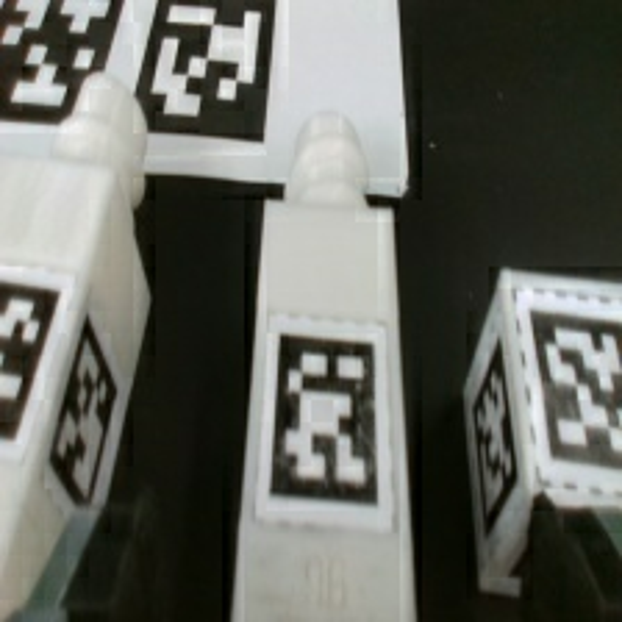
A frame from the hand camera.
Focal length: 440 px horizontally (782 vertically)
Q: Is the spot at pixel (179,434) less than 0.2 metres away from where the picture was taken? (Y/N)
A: Y
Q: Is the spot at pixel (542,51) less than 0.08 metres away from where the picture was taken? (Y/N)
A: N
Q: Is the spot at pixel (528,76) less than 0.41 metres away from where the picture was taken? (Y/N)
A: Y
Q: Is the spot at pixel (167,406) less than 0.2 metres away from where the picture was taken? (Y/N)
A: Y
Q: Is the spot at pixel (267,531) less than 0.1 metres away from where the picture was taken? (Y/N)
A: Y
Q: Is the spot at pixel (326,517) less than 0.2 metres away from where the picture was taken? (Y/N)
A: Y
